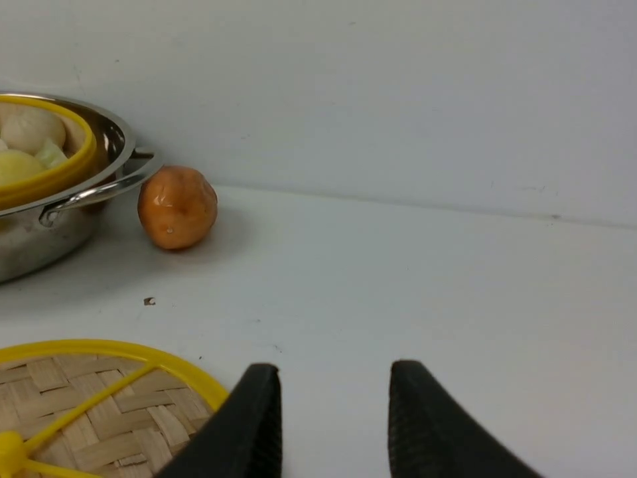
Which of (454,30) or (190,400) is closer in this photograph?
(190,400)

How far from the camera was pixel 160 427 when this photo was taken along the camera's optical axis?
297 mm

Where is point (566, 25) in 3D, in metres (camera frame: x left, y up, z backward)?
(-0.207, 0.179, -0.510)

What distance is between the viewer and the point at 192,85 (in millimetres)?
590

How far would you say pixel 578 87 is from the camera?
0.534 meters

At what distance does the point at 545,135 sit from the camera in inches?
22.03

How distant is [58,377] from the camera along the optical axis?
12.82 inches

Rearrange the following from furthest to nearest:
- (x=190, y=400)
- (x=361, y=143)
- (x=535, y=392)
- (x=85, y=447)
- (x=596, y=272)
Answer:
(x=361, y=143) > (x=596, y=272) > (x=535, y=392) > (x=190, y=400) > (x=85, y=447)

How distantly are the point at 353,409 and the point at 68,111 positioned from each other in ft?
1.249

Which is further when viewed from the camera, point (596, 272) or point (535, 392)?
point (596, 272)

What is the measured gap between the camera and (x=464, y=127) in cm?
56.8

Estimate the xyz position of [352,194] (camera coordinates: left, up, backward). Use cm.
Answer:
(-3.5, 4.6, -62.2)

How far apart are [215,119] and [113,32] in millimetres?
122

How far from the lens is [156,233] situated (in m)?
0.478

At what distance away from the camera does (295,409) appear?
348 millimetres

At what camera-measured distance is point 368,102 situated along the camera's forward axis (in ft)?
1.873

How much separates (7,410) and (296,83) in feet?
1.262

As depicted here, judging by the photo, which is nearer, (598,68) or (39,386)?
(39,386)

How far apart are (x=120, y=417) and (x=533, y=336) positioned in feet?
0.924

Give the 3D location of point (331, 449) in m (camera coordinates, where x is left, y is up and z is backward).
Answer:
(-0.007, -0.114, -0.323)

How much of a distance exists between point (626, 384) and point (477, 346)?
94 millimetres

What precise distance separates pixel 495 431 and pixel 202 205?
0.278 m

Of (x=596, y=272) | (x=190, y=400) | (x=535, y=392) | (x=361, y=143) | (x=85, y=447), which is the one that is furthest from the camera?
(x=361, y=143)
